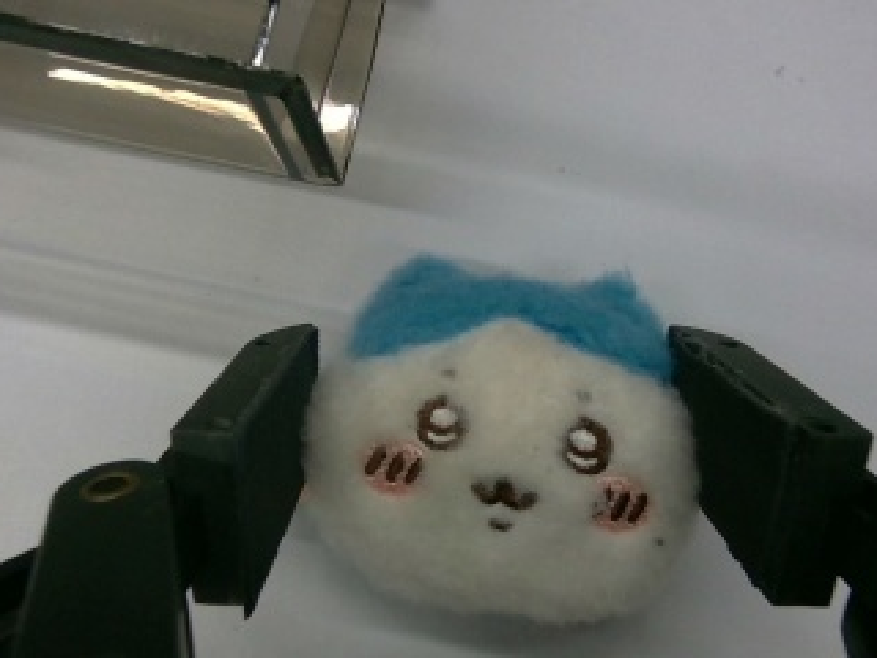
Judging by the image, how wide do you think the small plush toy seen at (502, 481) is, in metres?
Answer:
0.050 m
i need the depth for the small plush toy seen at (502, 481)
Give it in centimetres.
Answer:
6.9 cm
